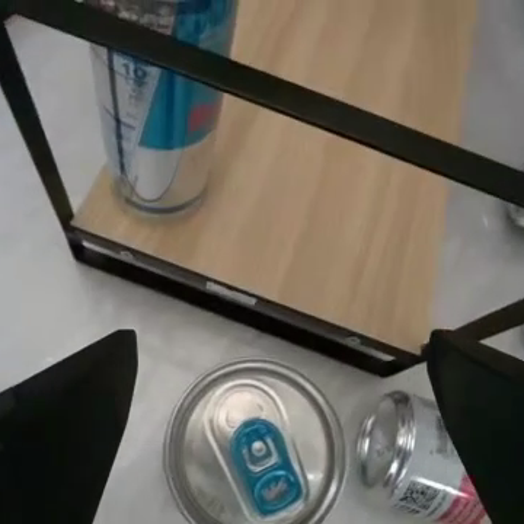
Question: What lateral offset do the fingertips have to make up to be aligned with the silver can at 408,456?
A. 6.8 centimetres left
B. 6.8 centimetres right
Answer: B

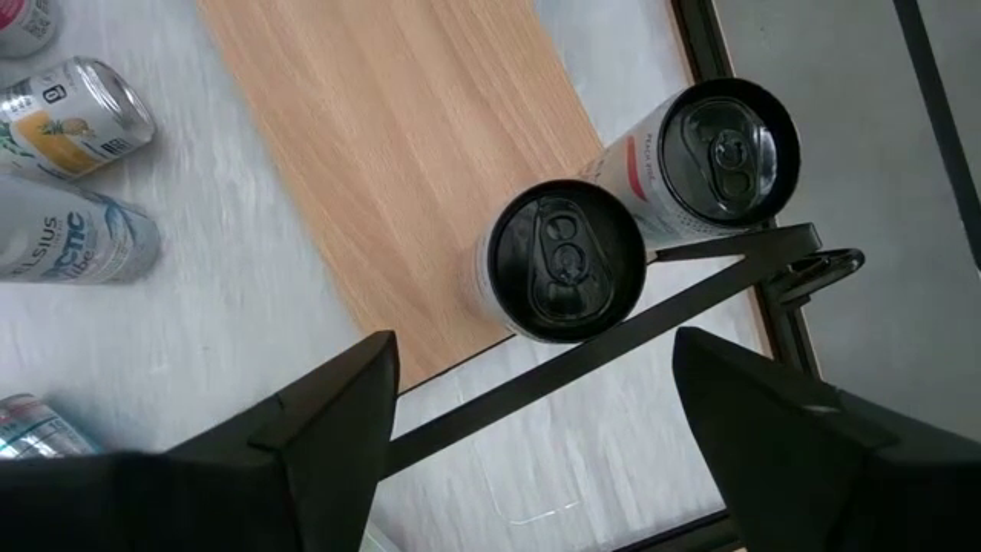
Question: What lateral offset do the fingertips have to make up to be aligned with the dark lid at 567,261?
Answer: 1.6 centimetres right.

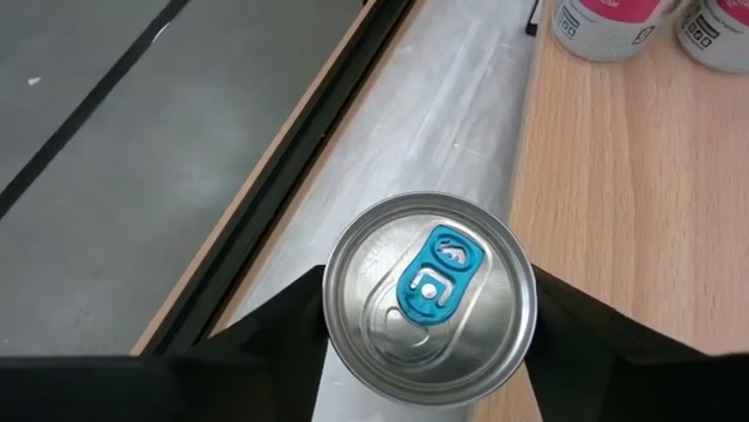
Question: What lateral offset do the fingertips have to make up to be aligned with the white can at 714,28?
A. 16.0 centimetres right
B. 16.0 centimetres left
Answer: A

